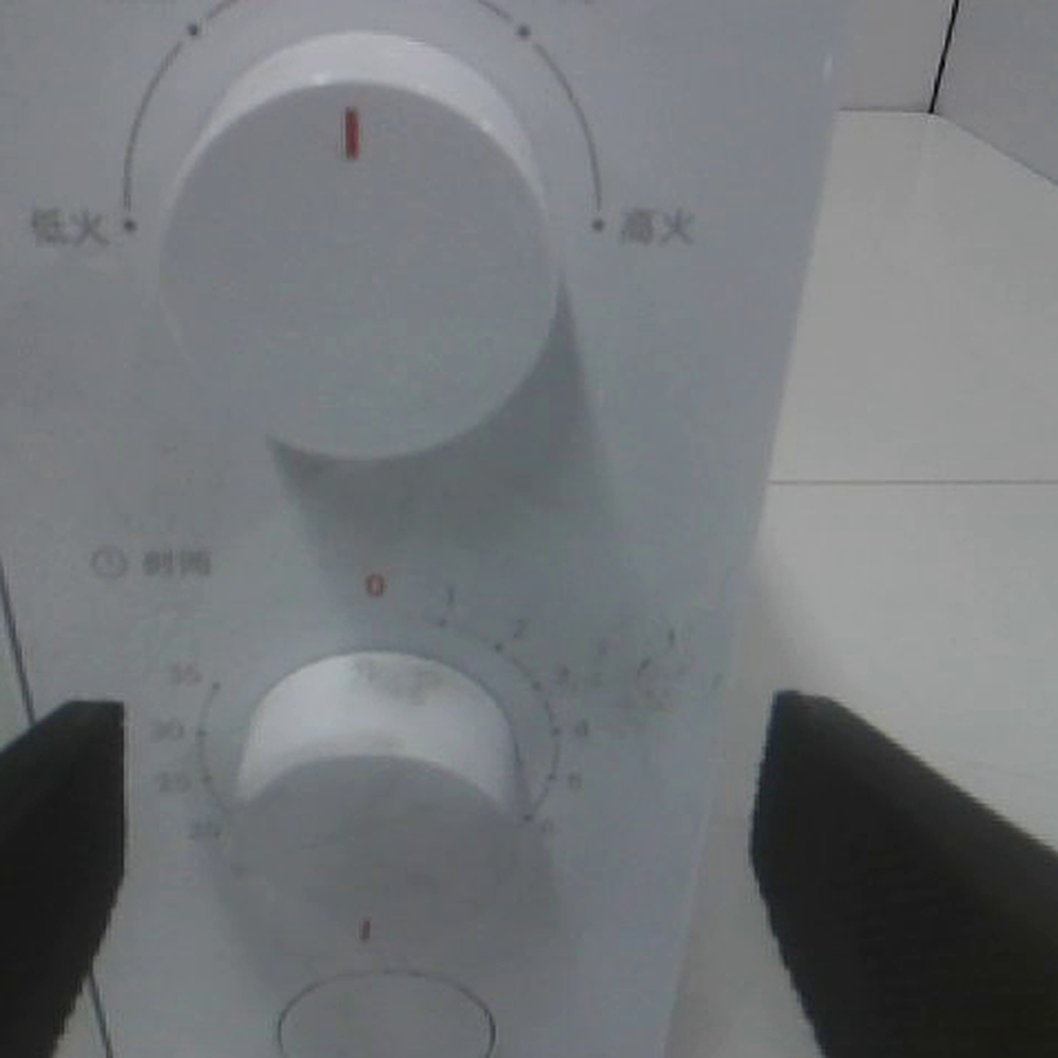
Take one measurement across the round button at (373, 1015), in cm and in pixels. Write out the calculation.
True span ~ 3.3 cm
Edge pixels: (282, 1015), (490, 1015)
Span in the image = 490 - 282 = 208 px
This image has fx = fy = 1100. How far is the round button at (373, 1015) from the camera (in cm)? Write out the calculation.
Distance = focal length * true span / span in the image = 1100 * 3.3 / 208 = 17.5 cm
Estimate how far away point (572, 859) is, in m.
0.160
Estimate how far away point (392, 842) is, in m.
0.135
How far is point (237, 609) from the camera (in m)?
0.138
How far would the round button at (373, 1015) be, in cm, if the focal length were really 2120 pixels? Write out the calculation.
Distance = focal length * true span / span in the image = 2120 * 3.3 / 208 = 33.6 cm
